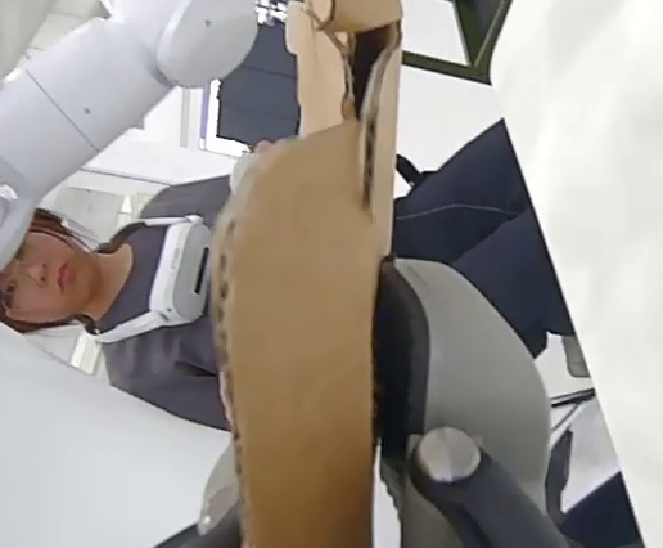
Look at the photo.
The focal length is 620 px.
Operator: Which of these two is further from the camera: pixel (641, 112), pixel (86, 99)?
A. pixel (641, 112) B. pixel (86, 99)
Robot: B. pixel (86, 99)
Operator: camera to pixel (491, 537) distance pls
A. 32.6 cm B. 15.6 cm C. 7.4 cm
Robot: C. 7.4 cm
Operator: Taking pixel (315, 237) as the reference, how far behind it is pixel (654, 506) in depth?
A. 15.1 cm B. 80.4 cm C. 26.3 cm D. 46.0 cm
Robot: C. 26.3 cm
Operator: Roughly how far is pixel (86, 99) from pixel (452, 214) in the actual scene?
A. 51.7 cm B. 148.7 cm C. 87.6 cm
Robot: A. 51.7 cm
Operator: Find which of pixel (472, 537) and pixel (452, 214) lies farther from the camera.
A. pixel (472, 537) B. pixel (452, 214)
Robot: B. pixel (452, 214)
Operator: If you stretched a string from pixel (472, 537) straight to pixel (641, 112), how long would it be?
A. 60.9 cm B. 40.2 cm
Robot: B. 40.2 cm
